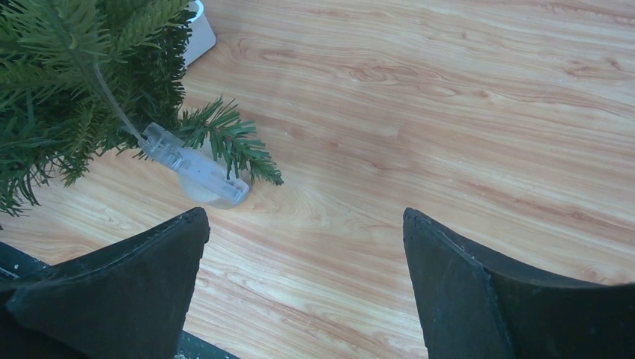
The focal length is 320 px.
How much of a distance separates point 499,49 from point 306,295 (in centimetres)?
36.7

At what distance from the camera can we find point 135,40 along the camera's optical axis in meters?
0.135

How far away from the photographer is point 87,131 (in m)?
0.155

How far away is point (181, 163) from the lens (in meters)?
0.209

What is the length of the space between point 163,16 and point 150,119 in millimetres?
108

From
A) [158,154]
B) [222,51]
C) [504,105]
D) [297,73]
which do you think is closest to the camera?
[158,154]

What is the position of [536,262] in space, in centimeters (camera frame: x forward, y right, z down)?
(32.0, 22.4, 8.5)

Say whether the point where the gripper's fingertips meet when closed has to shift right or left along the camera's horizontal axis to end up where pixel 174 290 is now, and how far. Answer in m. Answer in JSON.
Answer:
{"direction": "left", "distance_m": 0.045}

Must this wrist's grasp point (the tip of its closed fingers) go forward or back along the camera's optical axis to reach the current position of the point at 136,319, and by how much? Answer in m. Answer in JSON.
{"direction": "back", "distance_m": 0.057}

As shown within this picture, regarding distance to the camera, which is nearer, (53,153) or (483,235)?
(53,153)

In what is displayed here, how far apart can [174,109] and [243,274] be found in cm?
21.1

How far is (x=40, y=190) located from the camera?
44.8 cm

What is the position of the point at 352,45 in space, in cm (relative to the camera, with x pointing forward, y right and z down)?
(42.1, 5.0, -17.4)

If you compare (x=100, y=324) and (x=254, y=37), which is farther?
(x=254, y=37)

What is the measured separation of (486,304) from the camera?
2.86 inches

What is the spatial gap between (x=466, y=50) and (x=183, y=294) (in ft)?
1.348

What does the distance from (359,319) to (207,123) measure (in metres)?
0.254

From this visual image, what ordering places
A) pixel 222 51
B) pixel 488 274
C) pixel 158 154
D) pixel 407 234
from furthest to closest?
1. pixel 222 51
2. pixel 158 154
3. pixel 407 234
4. pixel 488 274

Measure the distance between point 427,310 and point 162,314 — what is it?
0.299ft

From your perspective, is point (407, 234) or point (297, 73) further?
point (297, 73)

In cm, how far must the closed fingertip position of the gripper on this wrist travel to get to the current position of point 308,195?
22.9

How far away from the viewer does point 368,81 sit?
15.89 inches

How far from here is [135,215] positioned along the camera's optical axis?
411mm

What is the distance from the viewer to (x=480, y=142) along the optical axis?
0.360 meters

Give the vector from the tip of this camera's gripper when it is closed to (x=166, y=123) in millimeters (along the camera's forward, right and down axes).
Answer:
(82, -101, -58)

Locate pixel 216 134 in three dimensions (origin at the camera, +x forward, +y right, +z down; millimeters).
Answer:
(196, -60, -27)

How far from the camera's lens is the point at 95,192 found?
0.431 metres
